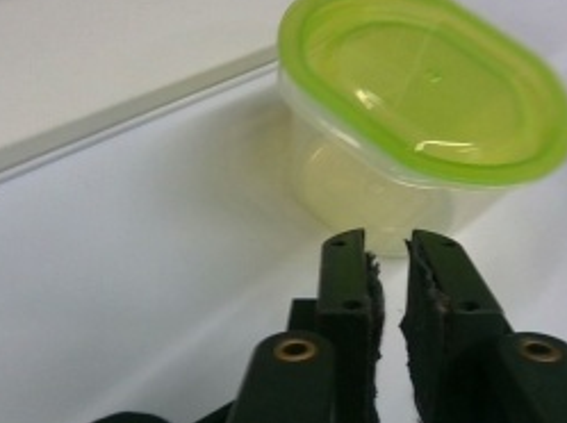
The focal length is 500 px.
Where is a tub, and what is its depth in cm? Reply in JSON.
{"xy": [426, 121], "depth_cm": 16.0}
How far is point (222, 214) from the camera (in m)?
0.185
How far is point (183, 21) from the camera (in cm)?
22.4
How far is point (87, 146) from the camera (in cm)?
18.5
